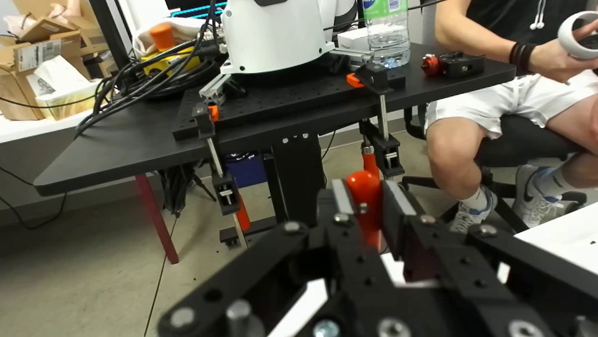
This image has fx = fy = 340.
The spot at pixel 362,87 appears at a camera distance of 42 cm.
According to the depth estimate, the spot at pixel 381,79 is 37 cm from the camera.
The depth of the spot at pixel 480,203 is 119 cm.
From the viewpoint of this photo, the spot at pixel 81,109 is 112 cm away.
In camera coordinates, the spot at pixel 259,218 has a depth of 160 cm.
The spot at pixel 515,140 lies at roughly 102 cm from the camera.
